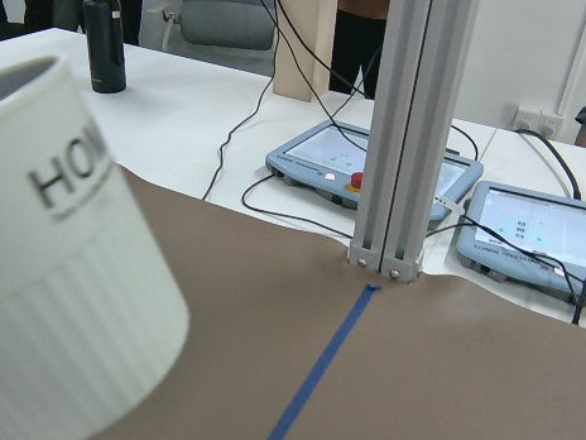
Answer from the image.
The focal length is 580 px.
what depth is the spot at x=411, y=253 at
=> about 542 mm
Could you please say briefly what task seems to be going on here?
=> Possibly handling a white cup.
What distance is the cup at x=15, y=278 from the camera at?
=> about 132 mm
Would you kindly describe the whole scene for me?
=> A white object with dark lettering is close to the camera on the left, above a brown surface marked with a blue strip. A metal post stands near the edge of that surface, and behind it a white table holds two blue-grey devices with screens, some black cables and a dark bottle. A grey chair and part of a person can be seen in the background.
From the camera's point of view, how much farther is the spot at x=227, y=258 than the aluminium post at x=408, y=101?
=> about 104 mm
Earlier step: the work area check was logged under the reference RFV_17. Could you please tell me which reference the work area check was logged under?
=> The work area check was logged under the reference RFV_17.
Please compare the spot at x=143, y=281 and the spot at x=533, y=426 and say which is nearer to the camera.
=> the spot at x=143, y=281
